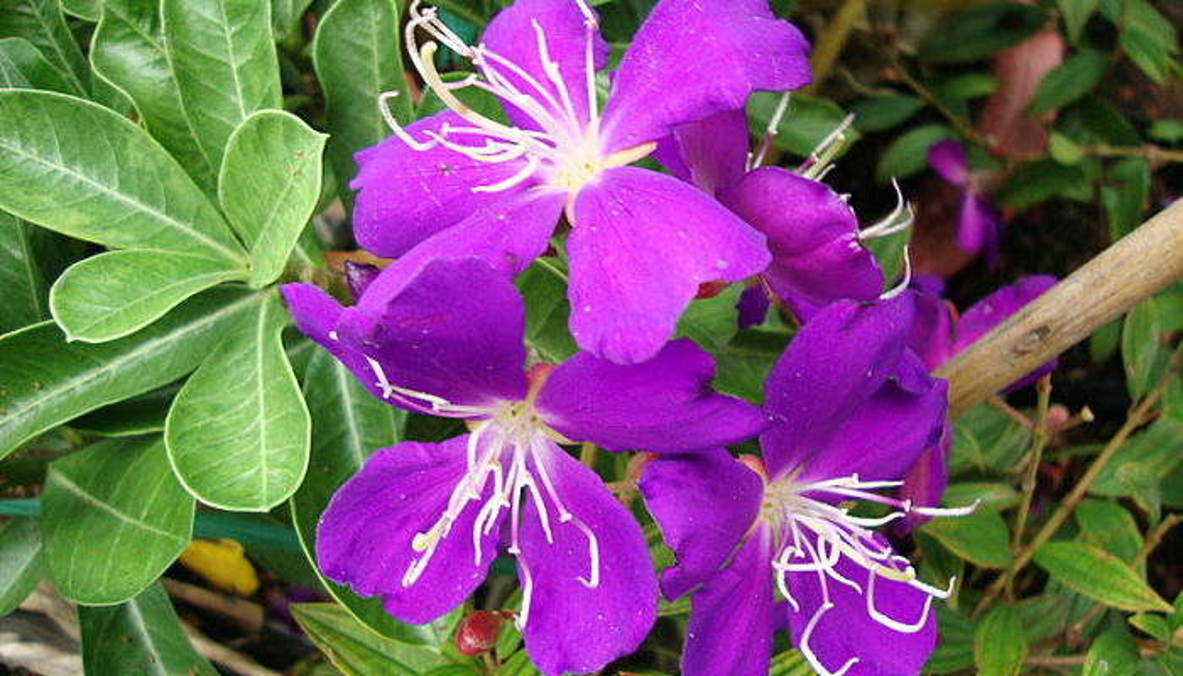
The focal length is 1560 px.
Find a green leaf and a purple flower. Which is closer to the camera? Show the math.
Green leaf: pixel (340, 460), depth ~ 29.5 cm
Purple flower: pixel (783, 215), depth ~ 24.5 cm
Compare the depths: 24.5 < 29.5
Closer to the camera: purple flower
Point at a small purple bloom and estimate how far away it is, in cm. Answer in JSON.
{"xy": [502, 462], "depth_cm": 26.1}
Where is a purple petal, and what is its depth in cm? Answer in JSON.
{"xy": [646, 403], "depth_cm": 23.7}
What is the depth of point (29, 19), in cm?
31.3
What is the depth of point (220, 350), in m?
0.289
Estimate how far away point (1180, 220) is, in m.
0.272
